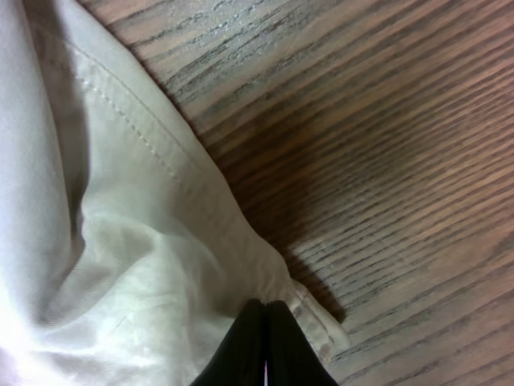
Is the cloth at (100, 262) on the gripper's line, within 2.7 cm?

No.

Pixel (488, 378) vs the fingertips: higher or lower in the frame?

Pixel (488, 378) is lower in the frame.

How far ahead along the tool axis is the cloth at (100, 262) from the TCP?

1.7 cm in the pointing direction.

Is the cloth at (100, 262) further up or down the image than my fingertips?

In the image, the cloth at (100, 262) appears further up.

